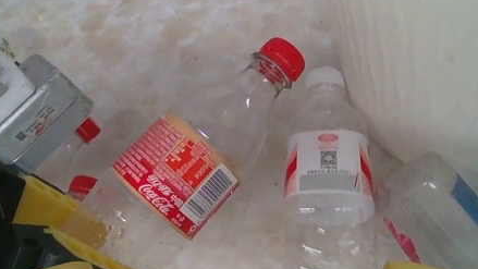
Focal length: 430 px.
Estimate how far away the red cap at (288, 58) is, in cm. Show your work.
Actual size: about 2.9 cm
Edges: (268, 40), (302, 72)
Size in pixels = sqrt((302 - 268)^2 + (72 - 40)^2) = 47 px
Depth = focal length * actual size / size in pixels = 430 * 2.9 / 47 = 26.5 cm
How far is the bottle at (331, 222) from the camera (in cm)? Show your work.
Actual size: about 5.9 cm
Edges: (284, 226), (371, 220)
Size in pixels = sqrt((371 - 284)^2 + (226 - 220)^2) = 87 px
Depth = focal length * actual size / size in pixels = 430 * 5.9 / 87 = 29.2 cm
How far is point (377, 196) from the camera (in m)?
0.315
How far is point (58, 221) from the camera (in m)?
0.241
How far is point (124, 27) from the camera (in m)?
0.538
